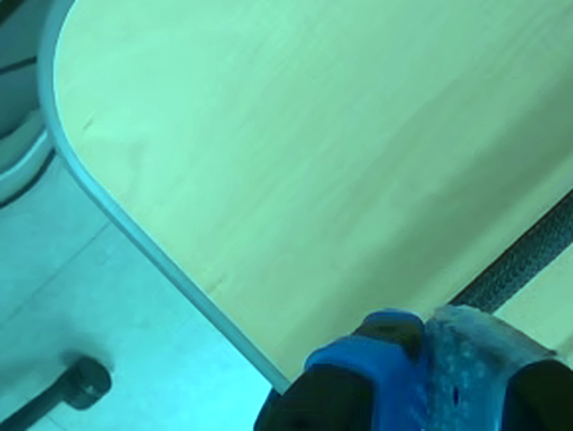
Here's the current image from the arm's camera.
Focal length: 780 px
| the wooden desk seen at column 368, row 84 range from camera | 28 centimetres |
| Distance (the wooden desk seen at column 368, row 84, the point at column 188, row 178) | 7 centimetres |
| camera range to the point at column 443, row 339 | 12 centimetres |
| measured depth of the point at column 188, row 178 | 30 centimetres |
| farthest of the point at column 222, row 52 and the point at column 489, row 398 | the point at column 222, row 52 |
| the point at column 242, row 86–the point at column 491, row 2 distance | 9 centimetres |
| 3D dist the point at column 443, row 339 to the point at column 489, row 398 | 2 centimetres |
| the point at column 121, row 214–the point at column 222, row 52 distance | 7 centimetres |
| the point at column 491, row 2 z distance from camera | 27 centimetres |
